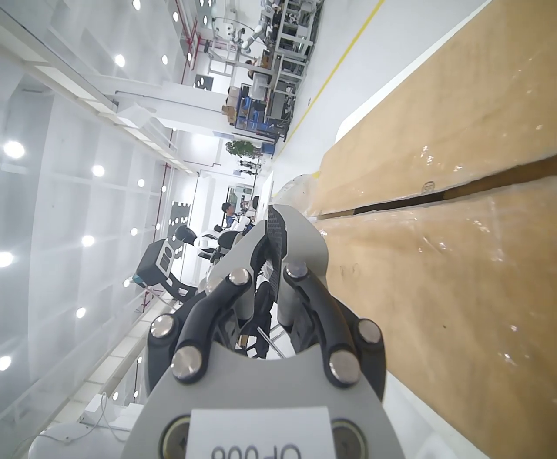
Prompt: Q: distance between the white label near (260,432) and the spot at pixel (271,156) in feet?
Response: That's roughly 23.4 ft.

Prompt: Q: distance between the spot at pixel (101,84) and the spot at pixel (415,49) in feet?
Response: That's roughly 16.9 ft.

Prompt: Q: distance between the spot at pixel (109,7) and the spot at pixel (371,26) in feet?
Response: That's roughly 15.7 ft.

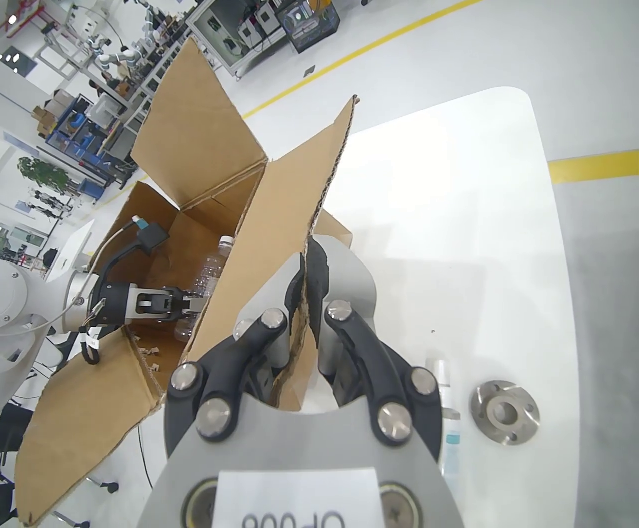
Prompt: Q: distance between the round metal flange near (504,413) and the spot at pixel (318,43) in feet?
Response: That's roughly 10.1 ft.

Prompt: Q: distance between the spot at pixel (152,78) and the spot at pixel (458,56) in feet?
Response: That's roughly 15.9 ft.

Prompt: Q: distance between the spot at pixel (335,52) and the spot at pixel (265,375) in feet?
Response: That's roughly 8.8 ft.

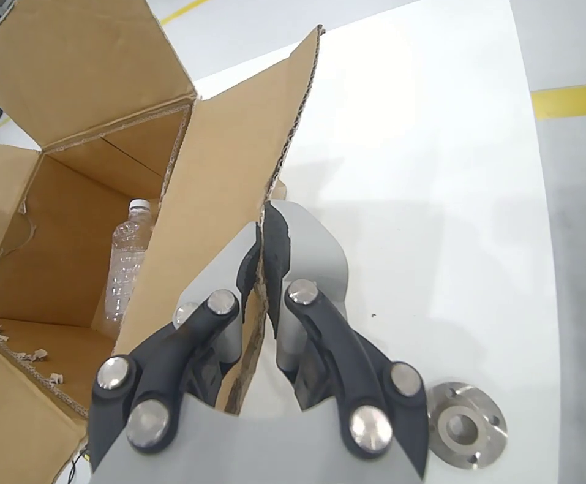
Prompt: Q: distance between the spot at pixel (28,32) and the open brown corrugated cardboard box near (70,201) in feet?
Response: That's roughly 0.7 ft.

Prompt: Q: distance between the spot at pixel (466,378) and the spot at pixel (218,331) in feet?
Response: That's roughly 0.7 ft.

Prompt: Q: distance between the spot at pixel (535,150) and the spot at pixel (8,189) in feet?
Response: That's roughly 1.9 ft.

